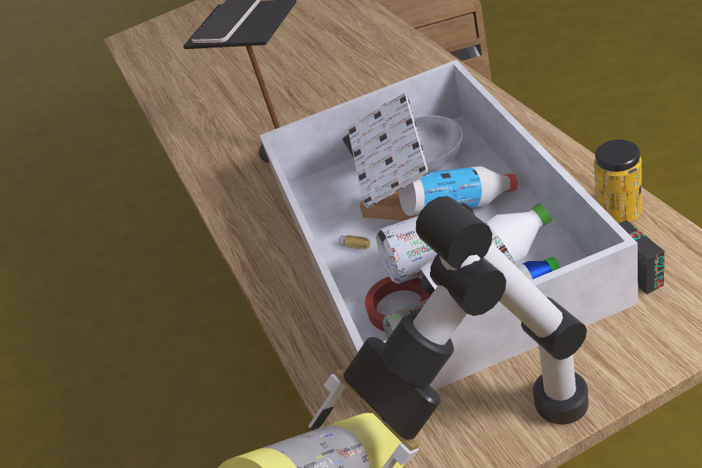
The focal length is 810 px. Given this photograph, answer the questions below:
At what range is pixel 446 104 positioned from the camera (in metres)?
1.581

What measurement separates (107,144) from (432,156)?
2.018 m

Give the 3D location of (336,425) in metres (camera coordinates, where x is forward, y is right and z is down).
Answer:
(0.892, -0.016, 0.210)

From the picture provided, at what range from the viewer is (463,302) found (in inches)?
30.69

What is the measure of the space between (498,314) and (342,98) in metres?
0.823

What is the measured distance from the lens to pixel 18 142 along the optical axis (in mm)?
3383

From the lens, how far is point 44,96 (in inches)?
143.74

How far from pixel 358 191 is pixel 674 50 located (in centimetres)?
175.7

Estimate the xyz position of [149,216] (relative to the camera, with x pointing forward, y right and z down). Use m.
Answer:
(2.765, -0.685, -0.061)

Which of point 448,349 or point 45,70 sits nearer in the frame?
point 448,349

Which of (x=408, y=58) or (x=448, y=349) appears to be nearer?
(x=448, y=349)

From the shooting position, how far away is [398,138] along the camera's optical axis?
134.6 cm

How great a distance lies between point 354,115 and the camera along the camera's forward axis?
60.27 inches

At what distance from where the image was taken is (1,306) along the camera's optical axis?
2.587 metres

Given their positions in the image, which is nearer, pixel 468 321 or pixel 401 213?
pixel 468 321

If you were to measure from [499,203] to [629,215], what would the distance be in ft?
0.715

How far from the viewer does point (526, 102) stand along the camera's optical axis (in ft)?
9.009
